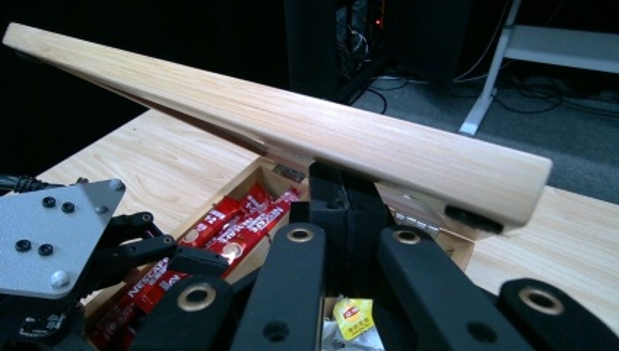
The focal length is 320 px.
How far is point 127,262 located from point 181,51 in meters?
1.284

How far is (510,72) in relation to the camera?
1807 mm

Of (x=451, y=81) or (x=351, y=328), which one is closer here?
(x=351, y=328)

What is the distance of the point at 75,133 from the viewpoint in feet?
3.422

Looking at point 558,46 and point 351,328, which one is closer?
point 351,328

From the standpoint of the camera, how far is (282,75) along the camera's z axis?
1644mm

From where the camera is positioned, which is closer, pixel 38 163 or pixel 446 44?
pixel 38 163

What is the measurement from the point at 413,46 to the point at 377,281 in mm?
1813

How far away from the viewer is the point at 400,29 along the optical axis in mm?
1720

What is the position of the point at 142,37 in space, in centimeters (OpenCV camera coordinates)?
(-60.1, -49.8, 113.8)

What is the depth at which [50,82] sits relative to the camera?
954 mm

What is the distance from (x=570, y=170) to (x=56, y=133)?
73.49 inches

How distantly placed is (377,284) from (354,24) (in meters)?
1.820

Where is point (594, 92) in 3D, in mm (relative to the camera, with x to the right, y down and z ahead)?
(1463, -422, 1613)

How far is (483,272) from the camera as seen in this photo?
0.307 meters

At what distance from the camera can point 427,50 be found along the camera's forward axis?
1579mm

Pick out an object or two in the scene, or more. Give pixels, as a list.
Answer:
- box lid (292, 127)

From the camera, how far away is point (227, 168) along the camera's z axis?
46.1 cm
